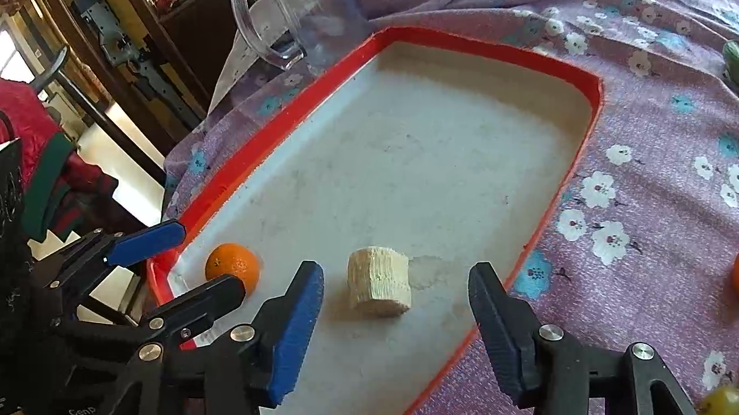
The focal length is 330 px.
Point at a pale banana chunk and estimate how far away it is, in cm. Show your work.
Pixel: (377, 273)
Opposite edges: (347, 281), (408, 281)
Apparent size = 408 - 347 = 61 px
True size ≈ 3.0 cm
Depth = focal length * true size / apparent size = 330 * 3.0 / 61 = 16.2 cm
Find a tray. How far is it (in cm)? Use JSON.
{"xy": [434, 146], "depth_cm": 22.8}
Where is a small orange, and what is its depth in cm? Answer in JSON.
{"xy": [230, 258], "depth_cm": 17.9}
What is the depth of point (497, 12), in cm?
27.8
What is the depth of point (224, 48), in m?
0.989
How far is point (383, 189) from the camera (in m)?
0.218
